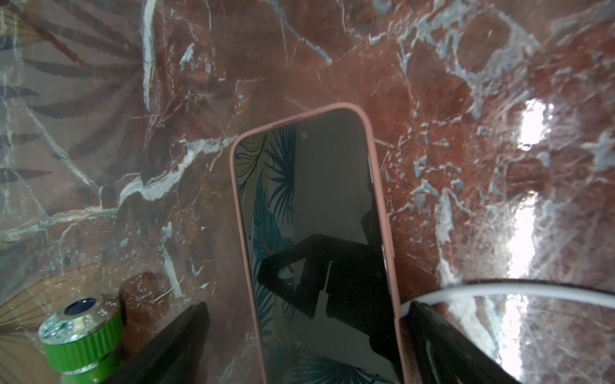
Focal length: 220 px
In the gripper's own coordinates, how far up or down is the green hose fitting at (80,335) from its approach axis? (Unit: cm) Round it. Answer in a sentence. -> The up/down offset of the green hose fitting at (80,335) from the tool axis, in the gripper's own frame, is 5 cm down.
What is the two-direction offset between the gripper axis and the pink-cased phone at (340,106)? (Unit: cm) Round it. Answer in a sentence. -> In the gripper's frame, pointing the fingers straight at the pink-cased phone at (340,106) calls for a shift of 2 cm right and 8 cm up.
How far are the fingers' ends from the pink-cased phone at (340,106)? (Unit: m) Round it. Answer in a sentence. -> The gap from the gripper tips to the pink-cased phone at (340,106) is around 0.09 m.
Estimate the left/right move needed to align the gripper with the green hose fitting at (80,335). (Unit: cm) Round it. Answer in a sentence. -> To be in line with the green hose fitting at (80,335), the fingertips should slide 14 cm left.
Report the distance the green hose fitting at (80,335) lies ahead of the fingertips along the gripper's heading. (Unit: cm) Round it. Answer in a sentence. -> In the pointing direction, the distance still to close between the jaws and the green hose fitting at (80,335) is 2 cm.
